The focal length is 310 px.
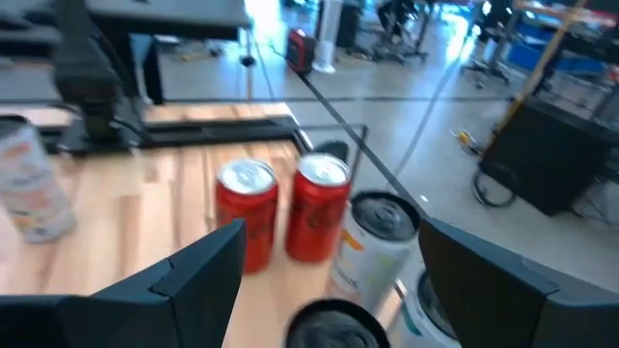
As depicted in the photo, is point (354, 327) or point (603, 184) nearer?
point (354, 327)

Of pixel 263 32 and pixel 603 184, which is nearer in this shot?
pixel 603 184

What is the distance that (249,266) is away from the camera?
0.342 m

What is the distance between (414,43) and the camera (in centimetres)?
462.3

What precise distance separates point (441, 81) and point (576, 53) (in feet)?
5.749

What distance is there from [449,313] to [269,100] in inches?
111.06

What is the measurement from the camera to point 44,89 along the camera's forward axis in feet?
7.770

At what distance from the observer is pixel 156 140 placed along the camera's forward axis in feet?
1.953

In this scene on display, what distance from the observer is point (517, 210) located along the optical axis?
78.76 inches

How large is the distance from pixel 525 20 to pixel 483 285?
14.775ft

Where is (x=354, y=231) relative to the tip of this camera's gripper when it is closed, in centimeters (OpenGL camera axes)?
(2.4, -2.3, -12.2)

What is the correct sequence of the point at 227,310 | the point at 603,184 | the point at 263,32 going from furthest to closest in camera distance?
1. the point at 263,32
2. the point at 603,184
3. the point at 227,310

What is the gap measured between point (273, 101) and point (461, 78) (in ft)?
9.059

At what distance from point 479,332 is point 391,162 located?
2260mm

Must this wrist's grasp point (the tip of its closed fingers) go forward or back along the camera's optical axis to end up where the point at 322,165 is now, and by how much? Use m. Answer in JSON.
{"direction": "forward", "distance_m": 0.225}

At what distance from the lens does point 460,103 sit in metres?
3.390

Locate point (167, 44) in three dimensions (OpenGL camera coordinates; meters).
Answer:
(-1.563, 1.468, -3.501)

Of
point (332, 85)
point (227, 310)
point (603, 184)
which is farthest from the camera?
point (332, 85)

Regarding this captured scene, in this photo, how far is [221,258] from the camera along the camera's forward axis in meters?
0.082

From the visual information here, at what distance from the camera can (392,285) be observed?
250 mm

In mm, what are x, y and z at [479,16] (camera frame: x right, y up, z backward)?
(2406, 2216, -4337)

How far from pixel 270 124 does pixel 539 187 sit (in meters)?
2.040

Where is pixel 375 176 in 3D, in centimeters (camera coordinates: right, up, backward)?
(45.7, -0.6, -208.9)

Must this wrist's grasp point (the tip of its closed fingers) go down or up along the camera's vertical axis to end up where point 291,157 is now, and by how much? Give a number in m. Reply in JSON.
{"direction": "up", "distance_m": 0.056}

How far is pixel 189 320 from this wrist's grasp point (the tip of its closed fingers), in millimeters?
57

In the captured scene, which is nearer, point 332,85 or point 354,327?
point 354,327

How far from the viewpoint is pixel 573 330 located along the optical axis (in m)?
0.052
